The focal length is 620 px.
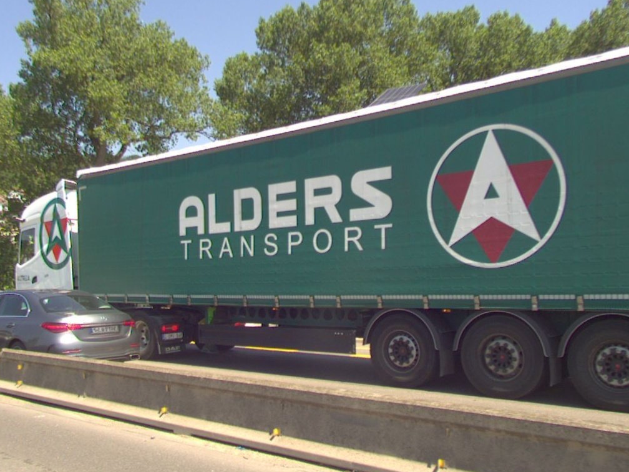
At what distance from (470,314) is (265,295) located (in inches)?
131

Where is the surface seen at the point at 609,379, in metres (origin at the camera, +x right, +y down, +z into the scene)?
(4.28, 2.05, 9.32)

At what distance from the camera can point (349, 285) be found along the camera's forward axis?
30.3ft

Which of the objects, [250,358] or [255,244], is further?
[250,358]

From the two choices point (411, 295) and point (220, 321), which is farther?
point (220, 321)

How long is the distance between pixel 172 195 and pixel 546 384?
7246mm

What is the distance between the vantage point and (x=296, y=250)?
980cm

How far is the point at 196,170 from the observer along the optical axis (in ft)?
37.0

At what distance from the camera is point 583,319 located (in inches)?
307

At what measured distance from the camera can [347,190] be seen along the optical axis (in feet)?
30.5

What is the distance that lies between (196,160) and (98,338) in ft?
12.9

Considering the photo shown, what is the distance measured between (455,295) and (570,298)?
4.51 ft

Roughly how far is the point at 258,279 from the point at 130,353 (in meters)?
2.41

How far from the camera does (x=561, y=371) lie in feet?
24.5

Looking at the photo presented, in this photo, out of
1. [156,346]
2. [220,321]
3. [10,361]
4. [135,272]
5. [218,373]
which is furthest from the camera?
[135,272]

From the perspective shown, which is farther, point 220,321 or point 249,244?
point 220,321

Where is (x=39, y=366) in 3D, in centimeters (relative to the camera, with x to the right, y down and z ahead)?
(-352, 161, 761)

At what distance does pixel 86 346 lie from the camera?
8.43 meters

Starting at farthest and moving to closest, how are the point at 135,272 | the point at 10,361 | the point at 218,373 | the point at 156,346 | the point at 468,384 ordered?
the point at 135,272, the point at 218,373, the point at 156,346, the point at 468,384, the point at 10,361

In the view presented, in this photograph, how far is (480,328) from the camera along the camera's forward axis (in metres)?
8.57

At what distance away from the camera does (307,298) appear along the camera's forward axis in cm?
966

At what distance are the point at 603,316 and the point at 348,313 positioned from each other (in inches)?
147

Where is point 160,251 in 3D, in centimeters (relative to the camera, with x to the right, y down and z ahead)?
(-296, 30, 1177)
